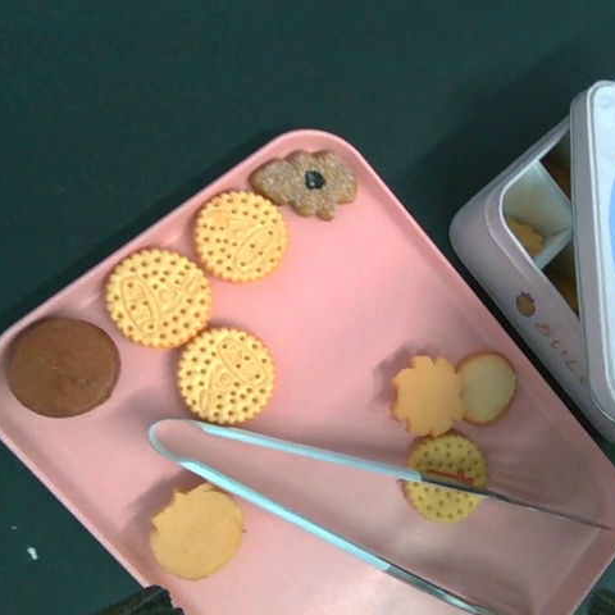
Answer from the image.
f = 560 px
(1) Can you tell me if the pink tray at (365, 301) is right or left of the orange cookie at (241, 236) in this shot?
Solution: right
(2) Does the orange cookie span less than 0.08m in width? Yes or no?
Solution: yes
